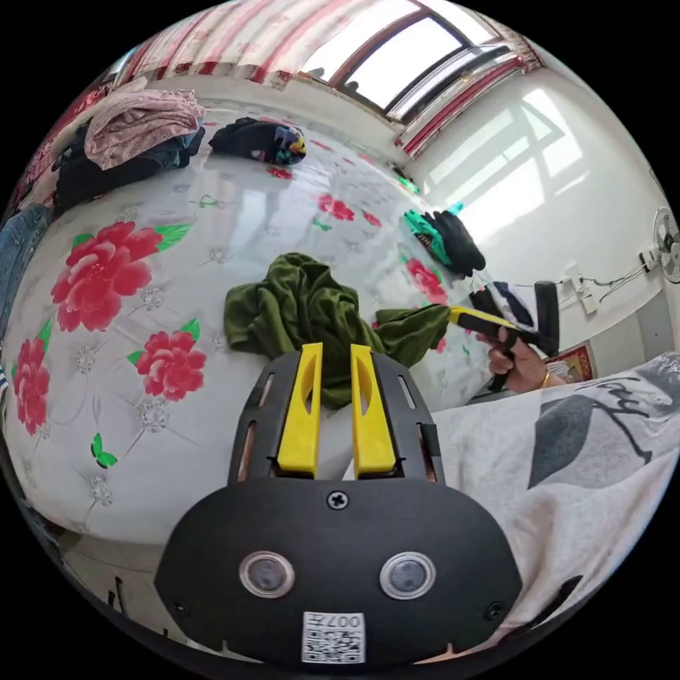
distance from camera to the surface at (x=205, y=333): 18.9 centimeters
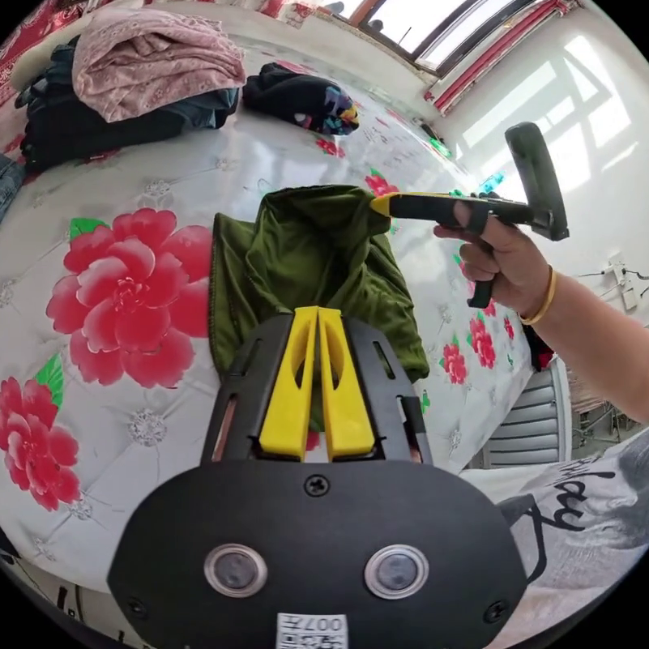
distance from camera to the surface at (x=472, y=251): 18.1 centimeters
